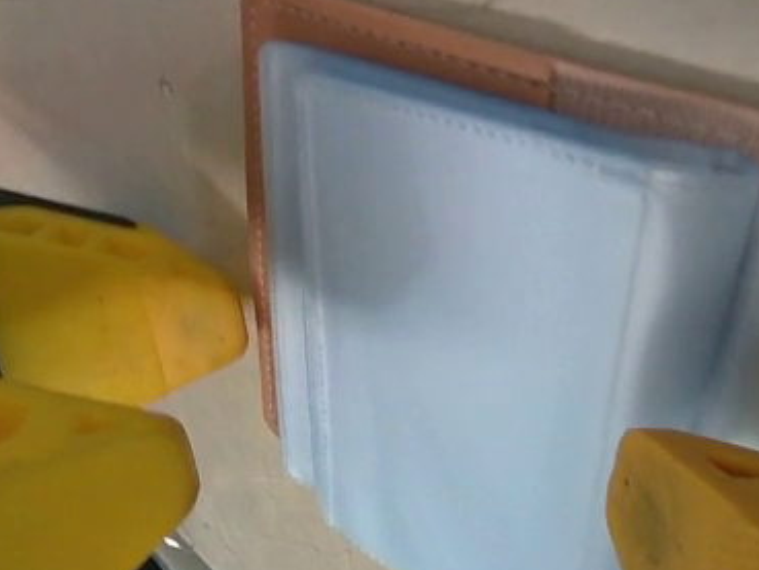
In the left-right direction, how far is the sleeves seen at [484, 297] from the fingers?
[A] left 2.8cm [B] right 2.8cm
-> [B] right 2.8cm
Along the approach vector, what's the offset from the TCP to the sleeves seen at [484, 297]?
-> 2.3cm
